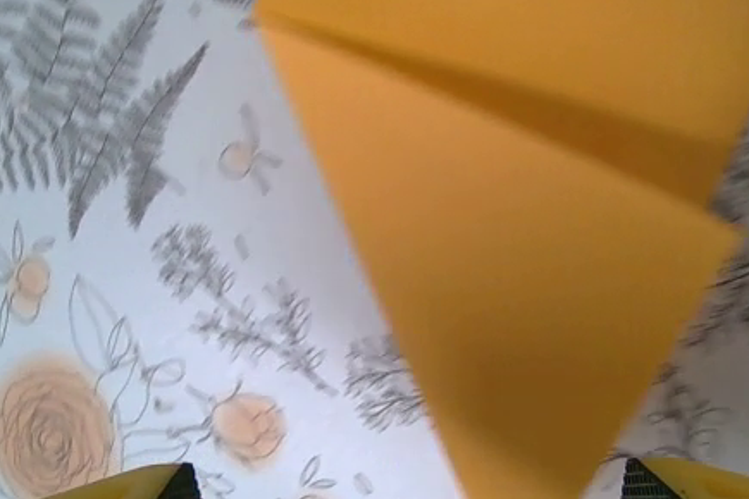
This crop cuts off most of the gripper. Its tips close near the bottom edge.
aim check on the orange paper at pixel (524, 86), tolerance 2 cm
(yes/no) No.
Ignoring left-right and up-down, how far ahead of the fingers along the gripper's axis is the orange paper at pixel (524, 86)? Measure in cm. Approx. 7.8 cm.
